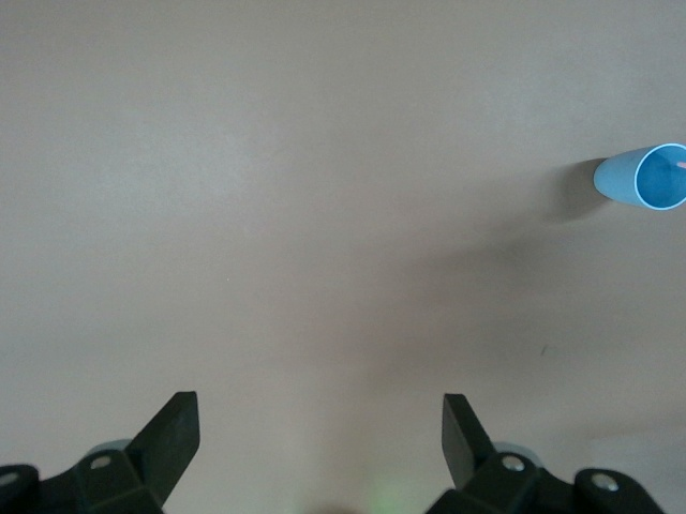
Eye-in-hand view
Operator: Measure the surface at (481,19) to the surface at (295,42), straight line. Roughly is fine. Tell me briefly.
Robot: 250 millimetres
Operator: Where in the image do you see the blue cup, and how far from the camera (in millimeters)?
Robot: (646,178), 572 millimetres
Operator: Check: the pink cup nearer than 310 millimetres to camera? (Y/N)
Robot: I don't see a pink cup.
